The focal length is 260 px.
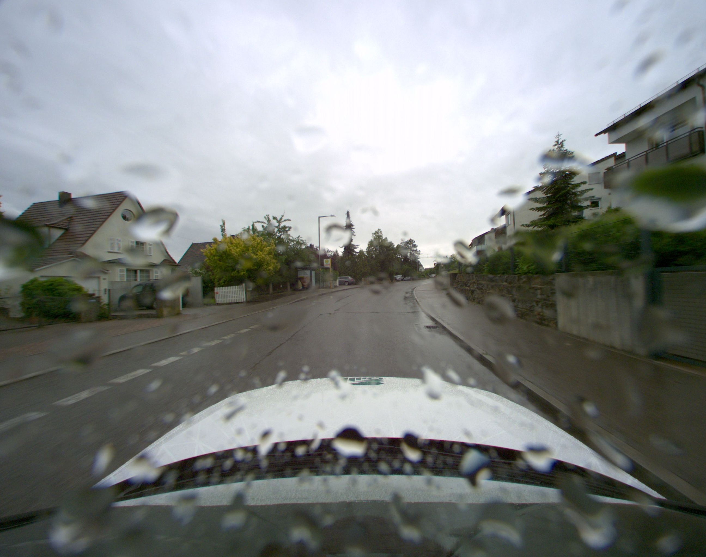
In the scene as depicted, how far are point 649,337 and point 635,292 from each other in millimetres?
747

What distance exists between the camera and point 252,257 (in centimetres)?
1626

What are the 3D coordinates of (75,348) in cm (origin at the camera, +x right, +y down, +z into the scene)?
(-588, 148, 550)

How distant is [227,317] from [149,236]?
2420 centimetres

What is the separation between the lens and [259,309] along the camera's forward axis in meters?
12.2

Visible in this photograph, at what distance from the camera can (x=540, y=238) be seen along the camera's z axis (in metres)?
11.5

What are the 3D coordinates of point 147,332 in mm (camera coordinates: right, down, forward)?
(-5615, 1474, 7055)

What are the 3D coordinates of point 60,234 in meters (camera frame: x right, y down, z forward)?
(-25.34, -3.60, 22.50)

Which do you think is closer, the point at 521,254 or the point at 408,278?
the point at 521,254

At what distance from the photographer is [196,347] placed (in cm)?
571

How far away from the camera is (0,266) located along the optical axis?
14527mm

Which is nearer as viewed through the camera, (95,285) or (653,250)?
(653,250)

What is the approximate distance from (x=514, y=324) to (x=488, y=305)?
3.69 m

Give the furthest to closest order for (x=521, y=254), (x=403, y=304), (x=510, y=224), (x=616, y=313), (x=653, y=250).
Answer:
(x=510, y=224)
(x=403, y=304)
(x=521, y=254)
(x=616, y=313)
(x=653, y=250)

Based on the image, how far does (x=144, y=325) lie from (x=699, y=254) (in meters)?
13.1

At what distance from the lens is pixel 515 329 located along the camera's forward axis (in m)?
6.82

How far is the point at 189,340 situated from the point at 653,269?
9206 mm

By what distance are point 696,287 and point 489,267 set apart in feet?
28.1

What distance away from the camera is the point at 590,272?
548 centimetres

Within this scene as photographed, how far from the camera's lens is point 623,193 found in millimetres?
15071

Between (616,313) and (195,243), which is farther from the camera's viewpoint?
(195,243)

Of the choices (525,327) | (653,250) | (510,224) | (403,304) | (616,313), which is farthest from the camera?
(510,224)

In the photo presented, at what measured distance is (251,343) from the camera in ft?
19.9
